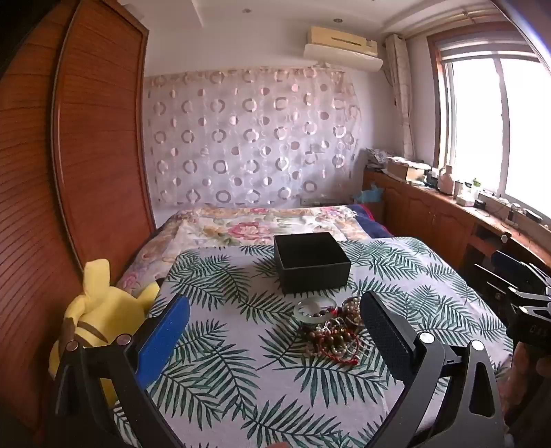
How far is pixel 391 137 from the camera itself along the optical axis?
211.6 cm

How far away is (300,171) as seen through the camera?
2.209 m

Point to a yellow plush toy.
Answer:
[100,317]

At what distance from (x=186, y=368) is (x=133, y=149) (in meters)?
1.249

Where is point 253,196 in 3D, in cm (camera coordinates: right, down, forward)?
(-23.5, -40.2, 226.7)

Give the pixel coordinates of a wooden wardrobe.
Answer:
[68, 172]

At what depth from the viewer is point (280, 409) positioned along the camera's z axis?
0.187 m

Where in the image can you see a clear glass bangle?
[315, 310]

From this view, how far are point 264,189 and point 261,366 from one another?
2.112 m

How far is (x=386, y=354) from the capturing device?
73mm

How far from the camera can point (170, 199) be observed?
7.012 feet

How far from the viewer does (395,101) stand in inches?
69.87

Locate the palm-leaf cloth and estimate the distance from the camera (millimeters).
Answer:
(220, 347), 270 millimeters

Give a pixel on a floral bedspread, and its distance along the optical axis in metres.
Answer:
(258,224), 1.378 metres

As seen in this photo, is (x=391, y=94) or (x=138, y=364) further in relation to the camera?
(x=391, y=94)

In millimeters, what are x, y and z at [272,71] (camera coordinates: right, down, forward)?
(-32, -1669, 1708)

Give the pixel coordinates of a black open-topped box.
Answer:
[311, 262]

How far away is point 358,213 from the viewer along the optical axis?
151.0 cm

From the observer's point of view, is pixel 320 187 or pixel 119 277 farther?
pixel 320 187

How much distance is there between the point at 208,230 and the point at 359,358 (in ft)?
3.794

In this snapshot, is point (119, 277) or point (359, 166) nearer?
point (119, 277)

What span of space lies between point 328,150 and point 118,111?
1980 millimetres

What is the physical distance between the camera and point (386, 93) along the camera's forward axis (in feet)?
6.177
